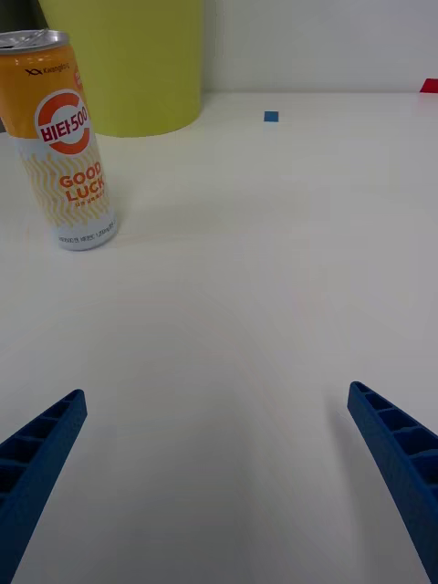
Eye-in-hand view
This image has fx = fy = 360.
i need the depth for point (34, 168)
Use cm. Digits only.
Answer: 22.3
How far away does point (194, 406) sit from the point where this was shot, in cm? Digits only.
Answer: 18.1
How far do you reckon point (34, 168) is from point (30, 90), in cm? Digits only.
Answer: 4.7
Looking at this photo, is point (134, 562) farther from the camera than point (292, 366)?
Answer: nope
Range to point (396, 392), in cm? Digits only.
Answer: 18.3
